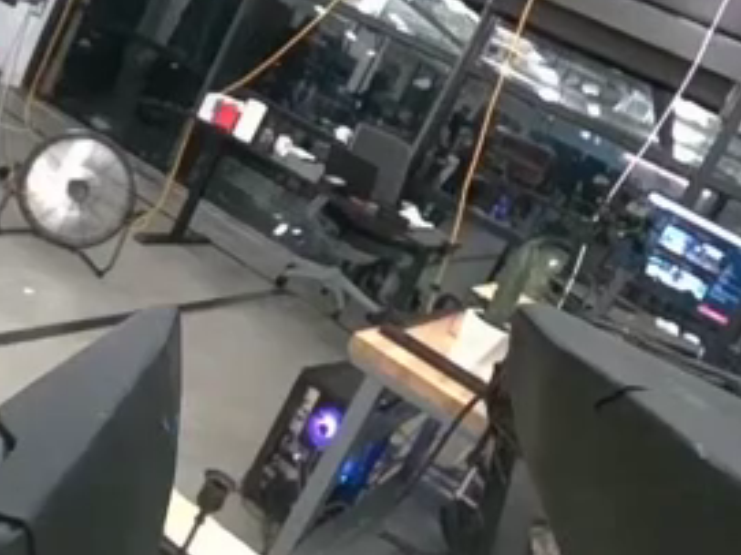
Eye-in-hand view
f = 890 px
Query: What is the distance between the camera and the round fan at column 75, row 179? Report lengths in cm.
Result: The depth is 433.9 cm.
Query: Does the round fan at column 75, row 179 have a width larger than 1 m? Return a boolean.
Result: False
